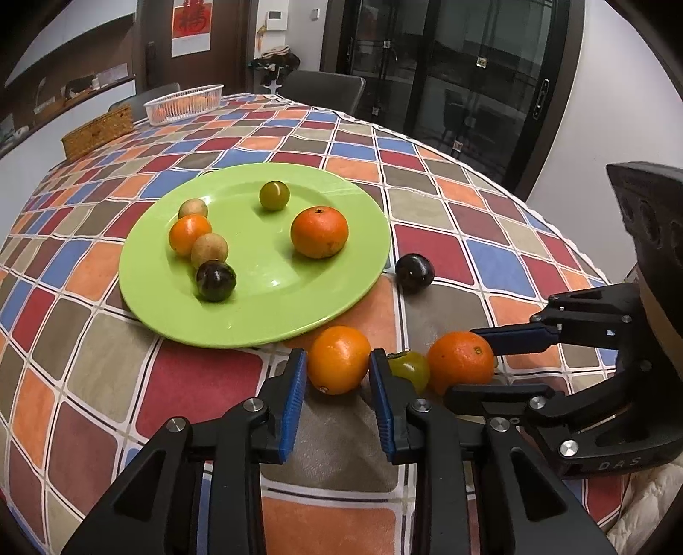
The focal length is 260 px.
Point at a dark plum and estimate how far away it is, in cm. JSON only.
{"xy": [413, 272], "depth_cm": 17.5}
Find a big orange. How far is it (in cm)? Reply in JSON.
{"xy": [319, 232], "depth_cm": 16.9}
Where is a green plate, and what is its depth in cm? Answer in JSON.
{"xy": [264, 307], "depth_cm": 14.8}
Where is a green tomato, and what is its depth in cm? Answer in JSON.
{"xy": [408, 369], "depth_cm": 12.1}
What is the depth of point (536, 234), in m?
0.289
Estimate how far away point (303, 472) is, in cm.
10.3
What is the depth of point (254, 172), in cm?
25.0
